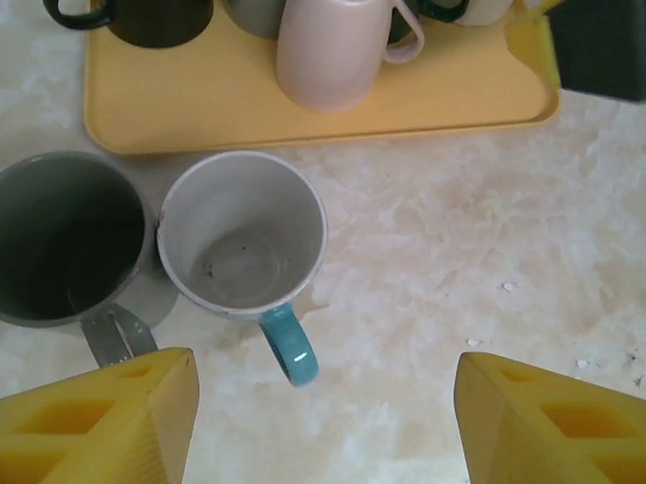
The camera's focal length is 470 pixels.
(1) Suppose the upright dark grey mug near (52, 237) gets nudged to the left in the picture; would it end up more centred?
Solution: no
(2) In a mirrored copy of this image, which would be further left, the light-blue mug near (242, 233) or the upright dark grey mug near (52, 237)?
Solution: the light-blue mug
